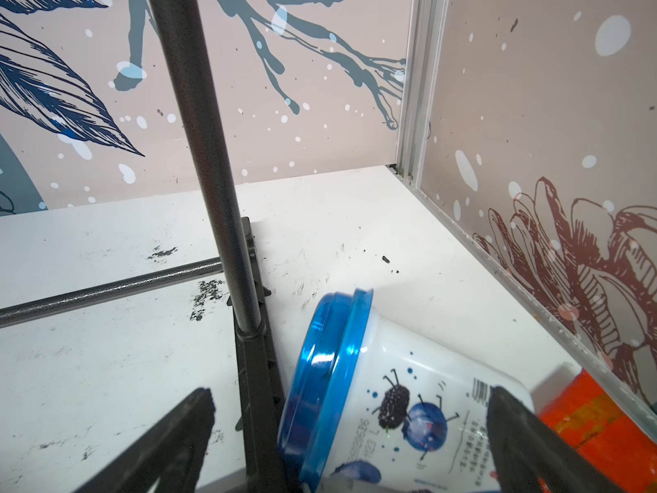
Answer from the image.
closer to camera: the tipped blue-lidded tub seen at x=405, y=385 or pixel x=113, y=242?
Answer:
The tipped blue-lidded tub seen at x=405, y=385 is closer.
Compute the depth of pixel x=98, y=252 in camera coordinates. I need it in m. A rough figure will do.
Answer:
Approximately 0.33 meters.
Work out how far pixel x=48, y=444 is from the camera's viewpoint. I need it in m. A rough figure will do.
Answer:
Its depth is about 0.19 meters.
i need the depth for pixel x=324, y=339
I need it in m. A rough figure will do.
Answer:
Its depth is about 0.13 meters.
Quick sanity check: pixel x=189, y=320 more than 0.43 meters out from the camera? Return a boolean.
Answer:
False
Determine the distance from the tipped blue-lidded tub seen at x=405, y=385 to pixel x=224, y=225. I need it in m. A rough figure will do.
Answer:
About 0.12 meters, straight-line.
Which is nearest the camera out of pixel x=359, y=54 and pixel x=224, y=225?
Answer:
Pixel x=224, y=225, I think.
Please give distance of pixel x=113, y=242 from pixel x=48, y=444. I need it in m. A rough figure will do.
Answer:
About 0.21 meters apart.
